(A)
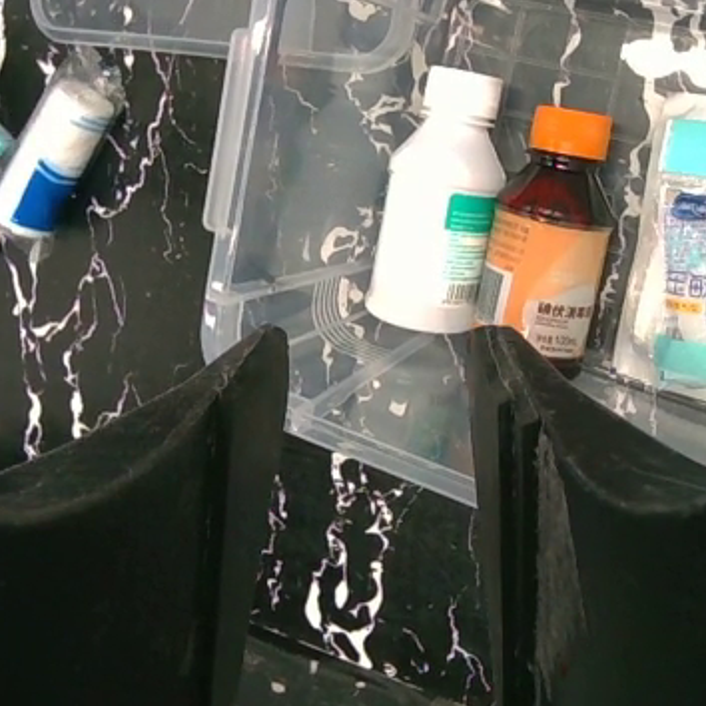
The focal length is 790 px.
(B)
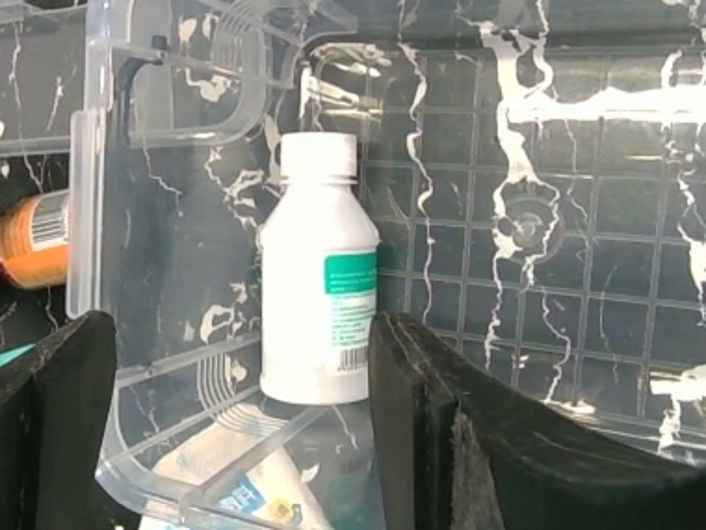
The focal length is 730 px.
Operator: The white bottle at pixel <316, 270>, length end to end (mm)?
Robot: 100 mm
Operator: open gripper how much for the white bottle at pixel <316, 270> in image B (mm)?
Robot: 43 mm
